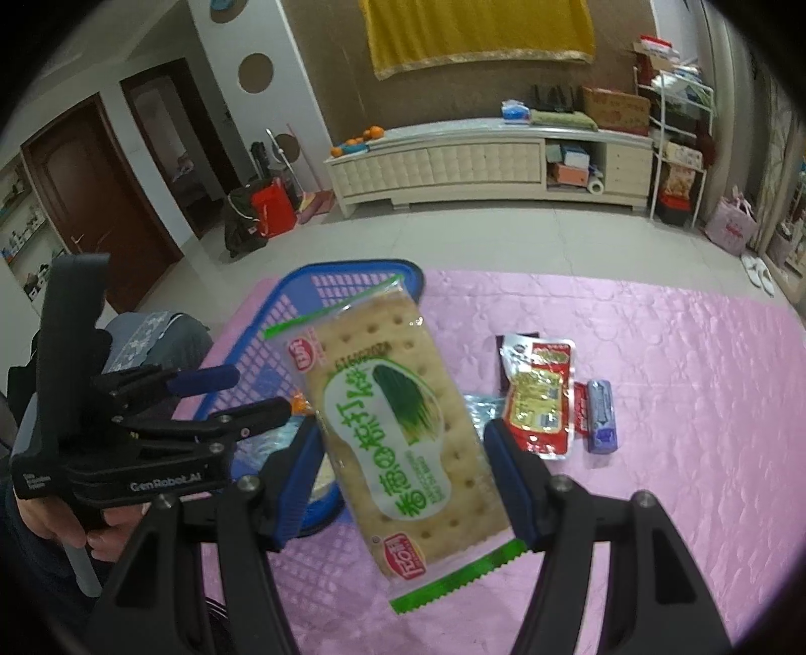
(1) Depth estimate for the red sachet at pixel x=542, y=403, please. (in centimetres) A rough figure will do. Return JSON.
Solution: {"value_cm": 28}
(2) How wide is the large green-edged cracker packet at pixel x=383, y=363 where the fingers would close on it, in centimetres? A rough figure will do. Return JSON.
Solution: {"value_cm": 6}
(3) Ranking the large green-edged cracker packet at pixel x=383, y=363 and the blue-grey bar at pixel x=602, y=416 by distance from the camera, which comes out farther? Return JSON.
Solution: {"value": "blue-grey bar"}
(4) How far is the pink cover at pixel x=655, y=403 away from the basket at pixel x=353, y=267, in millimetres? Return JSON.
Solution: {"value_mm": 367}
